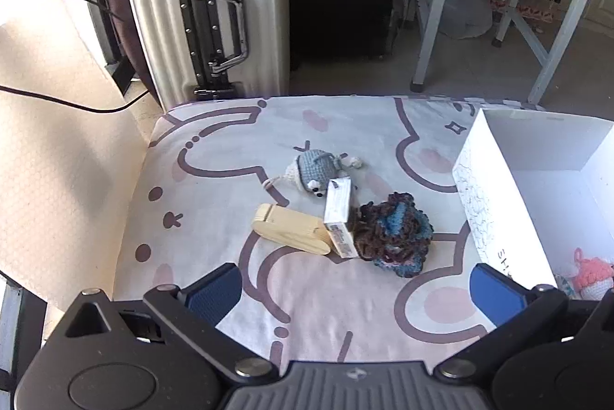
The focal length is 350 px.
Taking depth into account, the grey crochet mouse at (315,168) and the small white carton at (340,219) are 9.5 cm apart.
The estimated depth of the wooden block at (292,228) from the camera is 35.2 cm.
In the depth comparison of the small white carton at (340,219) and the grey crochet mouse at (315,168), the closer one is the small white carton.
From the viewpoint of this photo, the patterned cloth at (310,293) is 35.0 cm away.
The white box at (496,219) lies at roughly 34.9 cm from the camera.
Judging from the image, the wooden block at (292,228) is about 8.6 cm long.
